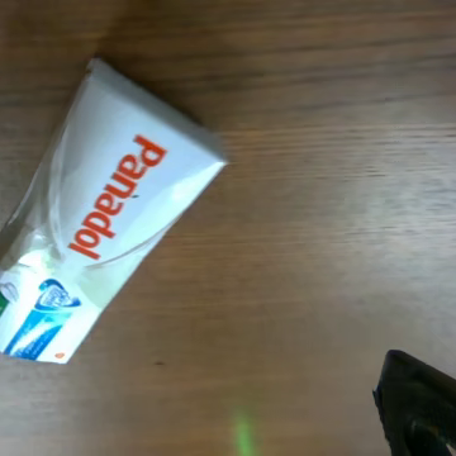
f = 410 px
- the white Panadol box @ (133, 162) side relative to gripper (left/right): left
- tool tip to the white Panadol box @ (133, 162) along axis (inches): 2
